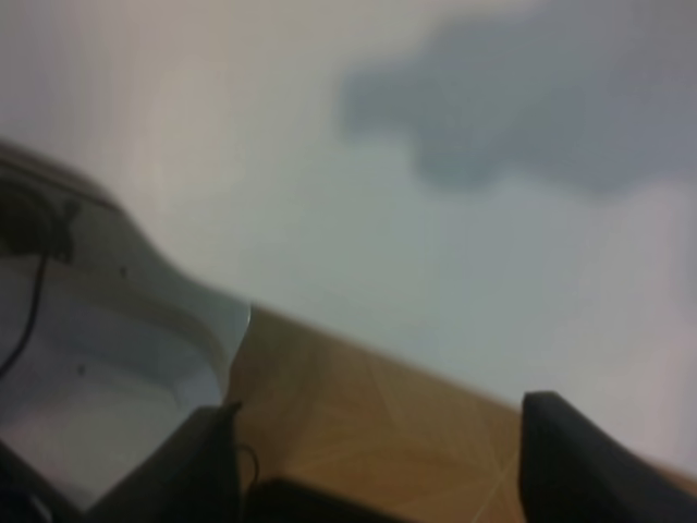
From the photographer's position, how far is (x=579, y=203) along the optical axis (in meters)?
0.28

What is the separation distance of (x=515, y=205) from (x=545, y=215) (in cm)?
1.3

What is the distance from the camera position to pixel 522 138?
0.886ft

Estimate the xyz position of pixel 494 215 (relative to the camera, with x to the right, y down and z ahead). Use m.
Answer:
(0.061, -0.020, 0.282)

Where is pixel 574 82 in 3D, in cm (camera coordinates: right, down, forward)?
(8.7, -7.0, 26.1)

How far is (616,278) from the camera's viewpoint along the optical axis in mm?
287

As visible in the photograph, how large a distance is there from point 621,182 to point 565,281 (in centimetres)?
4.7

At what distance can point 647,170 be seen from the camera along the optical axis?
27.1 centimetres

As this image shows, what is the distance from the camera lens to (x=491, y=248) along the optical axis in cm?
28.7

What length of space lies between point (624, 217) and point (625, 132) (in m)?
0.04

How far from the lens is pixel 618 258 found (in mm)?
285

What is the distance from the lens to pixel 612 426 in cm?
31.6

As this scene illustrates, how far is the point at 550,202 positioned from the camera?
278 mm

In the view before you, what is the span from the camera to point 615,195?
0.28m

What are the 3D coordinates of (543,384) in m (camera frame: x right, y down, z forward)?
(0.090, 0.056, 0.310)

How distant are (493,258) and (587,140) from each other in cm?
6.1
